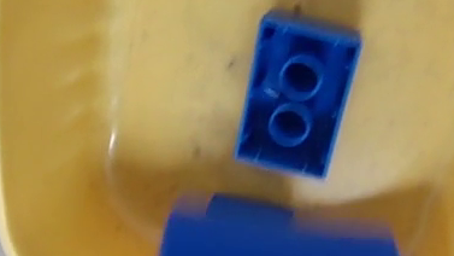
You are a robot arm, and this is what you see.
The width across the stray blue lego @ (x=305, y=60) works out to 3.0cm.
From one end to the other, the stray blue lego @ (x=305, y=60) is roughly 4.9cm.
